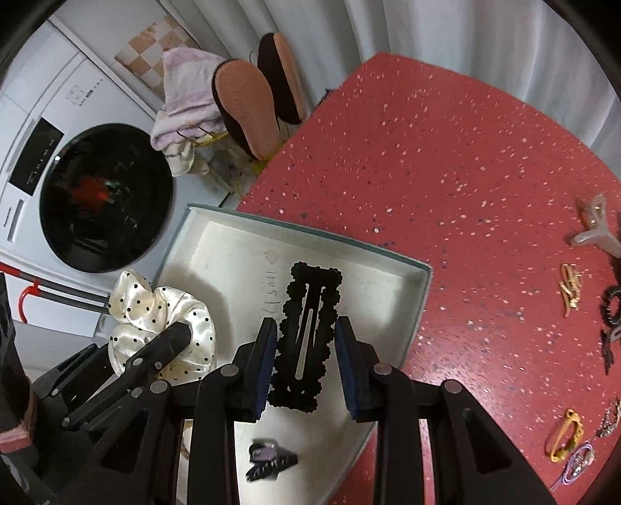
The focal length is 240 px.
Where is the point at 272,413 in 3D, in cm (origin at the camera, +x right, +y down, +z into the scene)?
(-2.4, 11.2, 15.7)

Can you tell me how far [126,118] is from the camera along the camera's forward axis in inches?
17.82

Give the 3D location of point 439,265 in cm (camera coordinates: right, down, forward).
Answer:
(10.0, 0.1, 15.7)

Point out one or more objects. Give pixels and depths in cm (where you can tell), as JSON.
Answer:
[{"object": "cream scrunchie", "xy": [155, 315], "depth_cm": 14.1}, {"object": "purple hair tie", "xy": [576, 464]}, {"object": "yellow hair tie", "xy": [564, 437]}, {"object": "tray", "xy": [420, 295], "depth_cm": 13.0}, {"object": "black hair clip", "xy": [306, 333], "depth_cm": 12.7}]

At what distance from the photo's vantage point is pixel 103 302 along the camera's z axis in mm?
482

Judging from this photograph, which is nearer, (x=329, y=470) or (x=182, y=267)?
(x=329, y=470)

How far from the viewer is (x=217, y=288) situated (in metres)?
0.20

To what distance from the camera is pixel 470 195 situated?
16.3 centimetres

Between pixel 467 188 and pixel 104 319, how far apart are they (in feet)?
3.81

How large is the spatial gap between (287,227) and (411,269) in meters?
0.09

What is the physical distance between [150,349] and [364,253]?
0.15 metres

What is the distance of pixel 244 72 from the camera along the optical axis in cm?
29.5

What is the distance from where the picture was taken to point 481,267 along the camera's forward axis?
146mm

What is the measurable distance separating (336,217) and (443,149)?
0.421 feet

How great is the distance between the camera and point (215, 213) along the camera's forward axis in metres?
0.20

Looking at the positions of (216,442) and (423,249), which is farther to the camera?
(423,249)

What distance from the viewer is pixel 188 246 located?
0.22 meters

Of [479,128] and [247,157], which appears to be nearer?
[479,128]
